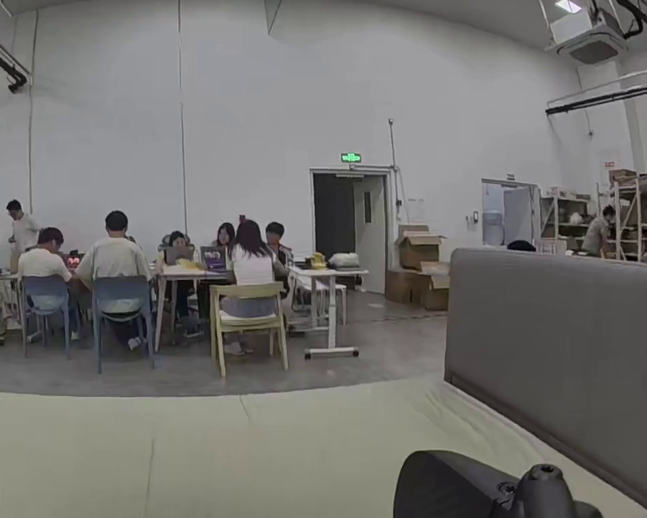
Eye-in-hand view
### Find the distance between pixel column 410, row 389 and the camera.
Approximately 1.42 metres

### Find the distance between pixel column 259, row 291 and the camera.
Approximately 2.84 metres

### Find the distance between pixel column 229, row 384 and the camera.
Approximately 2.67 metres

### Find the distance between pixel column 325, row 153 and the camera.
Approximately 6.43 metres

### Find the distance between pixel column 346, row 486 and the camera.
Approximately 0.81 metres

